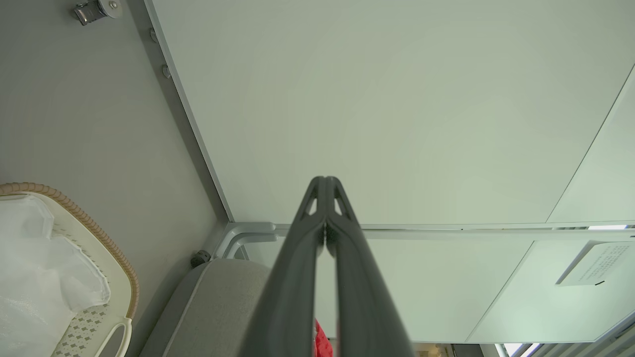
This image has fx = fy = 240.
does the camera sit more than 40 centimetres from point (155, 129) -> yep
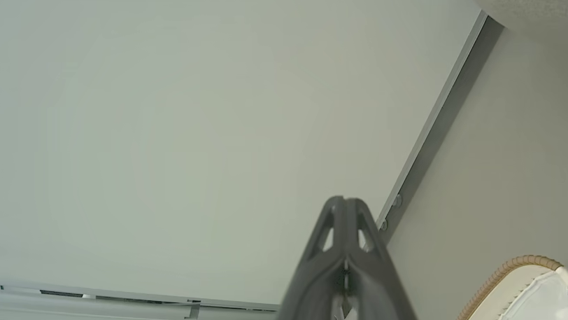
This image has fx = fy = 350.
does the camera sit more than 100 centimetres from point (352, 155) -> nope
